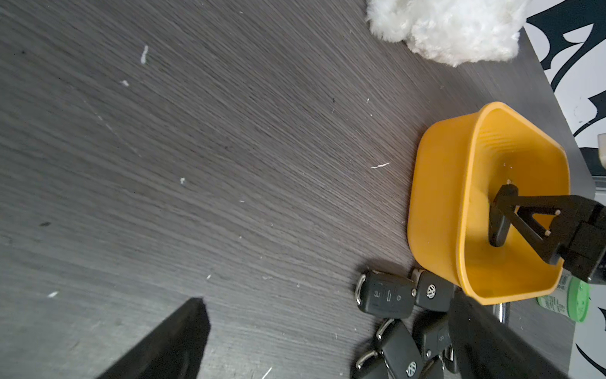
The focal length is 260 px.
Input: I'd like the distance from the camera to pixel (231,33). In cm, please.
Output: about 16.8 cm
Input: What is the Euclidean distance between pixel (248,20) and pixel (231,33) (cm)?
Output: about 1.6 cm
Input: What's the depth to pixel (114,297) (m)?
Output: about 0.152 m
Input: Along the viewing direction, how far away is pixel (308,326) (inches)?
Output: about 8.3 in
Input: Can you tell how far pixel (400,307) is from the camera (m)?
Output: about 0.236 m
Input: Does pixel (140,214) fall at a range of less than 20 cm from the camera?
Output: yep
